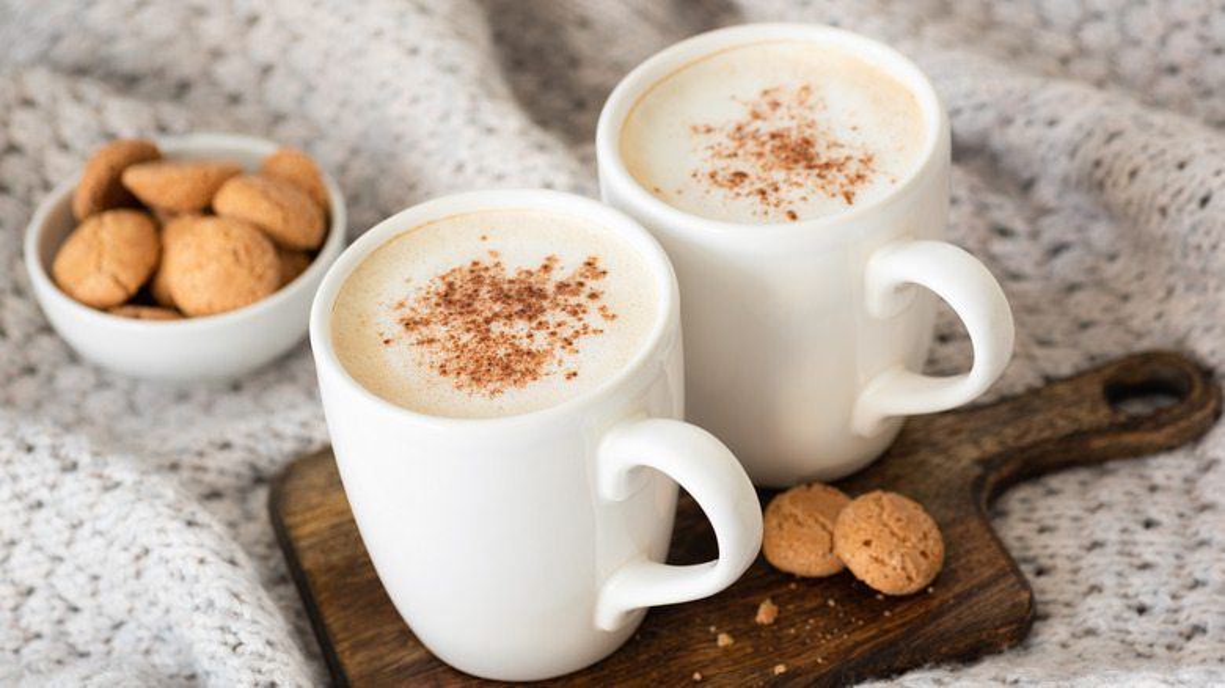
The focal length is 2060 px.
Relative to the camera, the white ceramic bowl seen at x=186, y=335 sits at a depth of 598 mm.
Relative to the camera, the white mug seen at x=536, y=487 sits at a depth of 460 mm.
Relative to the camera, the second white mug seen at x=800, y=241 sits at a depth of 491 mm.
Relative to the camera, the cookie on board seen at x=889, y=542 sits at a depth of 518 mm.
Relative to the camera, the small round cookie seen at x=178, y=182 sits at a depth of 611 mm.
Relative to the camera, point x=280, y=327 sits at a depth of 611 mm.
